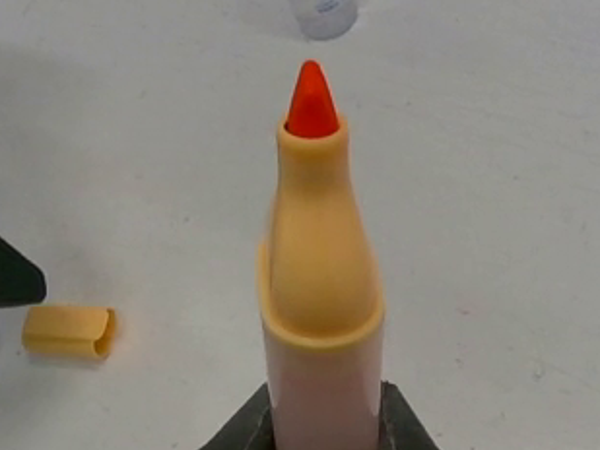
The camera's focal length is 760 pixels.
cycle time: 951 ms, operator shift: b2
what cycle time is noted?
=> the cycle time is 951 ms.
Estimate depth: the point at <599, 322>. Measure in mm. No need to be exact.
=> 289
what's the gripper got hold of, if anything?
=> looks like an uncapped marker
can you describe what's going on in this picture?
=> an orange-yellow marker-like object with a red pointed tip stands out in the middle, pointing up the frame, with black gripper parts at the bottom. a small yellowish tube lies on the pale grey surface to the left, and a dark object pokes in at the left edge. something clear is partly visible at the top.
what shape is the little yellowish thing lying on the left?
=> a short tube
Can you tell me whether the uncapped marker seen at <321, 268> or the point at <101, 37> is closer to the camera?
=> uncapped marker seen at <321, 268>
